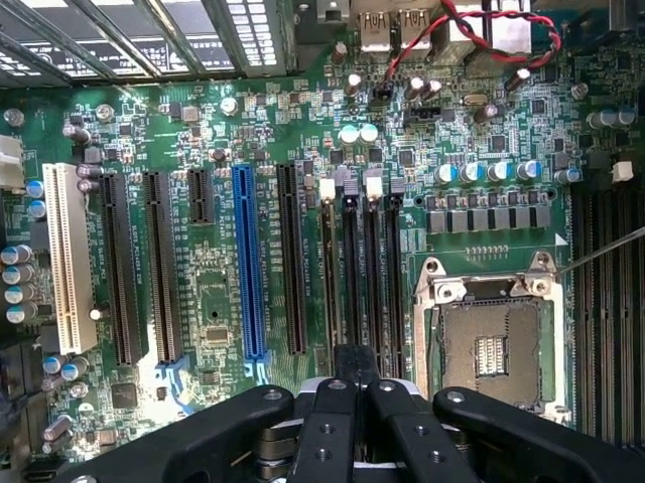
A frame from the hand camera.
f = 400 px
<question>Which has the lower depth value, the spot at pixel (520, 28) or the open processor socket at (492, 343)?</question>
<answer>the spot at pixel (520, 28)</answer>
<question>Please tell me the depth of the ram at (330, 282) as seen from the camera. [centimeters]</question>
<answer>19.4cm</answer>
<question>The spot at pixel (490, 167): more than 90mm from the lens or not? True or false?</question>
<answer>true</answer>
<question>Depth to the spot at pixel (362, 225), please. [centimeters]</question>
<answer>19.3cm</answer>
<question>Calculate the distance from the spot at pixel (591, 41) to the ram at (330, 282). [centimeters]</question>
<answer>16.7cm</answer>
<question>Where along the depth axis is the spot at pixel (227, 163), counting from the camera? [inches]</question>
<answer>7.5in</answer>
